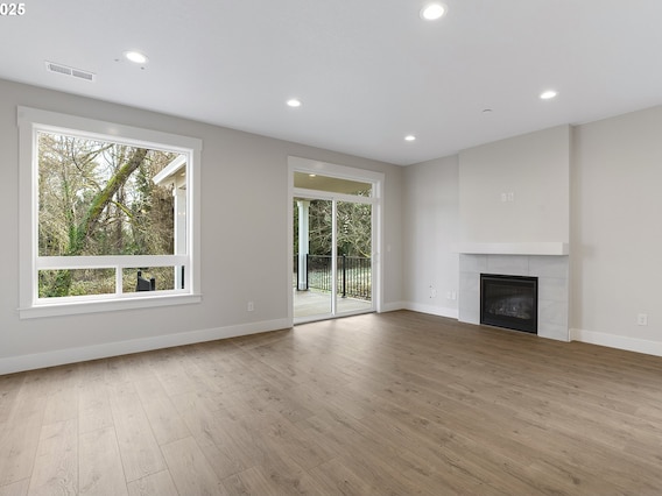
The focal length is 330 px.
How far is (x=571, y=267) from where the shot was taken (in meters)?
4.30

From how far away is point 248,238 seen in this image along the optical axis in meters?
4.77

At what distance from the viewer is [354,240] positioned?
20.3ft

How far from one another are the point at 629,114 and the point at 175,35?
4.93 m

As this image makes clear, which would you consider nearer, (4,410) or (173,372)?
(4,410)

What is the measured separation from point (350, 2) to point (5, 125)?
3.51 meters

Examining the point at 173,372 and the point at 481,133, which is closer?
the point at 173,372

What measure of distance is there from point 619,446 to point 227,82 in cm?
419

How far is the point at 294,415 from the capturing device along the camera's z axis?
247 centimetres

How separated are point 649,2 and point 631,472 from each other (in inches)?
113

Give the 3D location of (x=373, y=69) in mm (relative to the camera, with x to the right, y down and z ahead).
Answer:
(387, -1613, 3002)

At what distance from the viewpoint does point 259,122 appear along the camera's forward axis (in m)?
4.38

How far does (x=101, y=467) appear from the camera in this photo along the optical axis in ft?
6.32

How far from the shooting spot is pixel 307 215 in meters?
5.57

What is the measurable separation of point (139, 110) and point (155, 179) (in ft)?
2.68

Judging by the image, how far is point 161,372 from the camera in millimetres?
3362

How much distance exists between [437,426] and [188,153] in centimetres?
415

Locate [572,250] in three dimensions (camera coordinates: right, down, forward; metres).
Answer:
(3.22, 0.04, 4.32)

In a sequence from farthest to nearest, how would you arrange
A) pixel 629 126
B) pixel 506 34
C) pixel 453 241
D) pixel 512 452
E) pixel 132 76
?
1. pixel 453 241
2. pixel 629 126
3. pixel 132 76
4. pixel 506 34
5. pixel 512 452

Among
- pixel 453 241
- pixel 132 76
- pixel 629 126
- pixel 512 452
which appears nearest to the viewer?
pixel 512 452

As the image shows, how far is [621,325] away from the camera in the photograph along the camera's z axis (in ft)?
12.8

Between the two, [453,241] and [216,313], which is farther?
[453,241]

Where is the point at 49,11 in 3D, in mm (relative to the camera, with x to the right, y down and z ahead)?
(-1917, -1619, 2368)
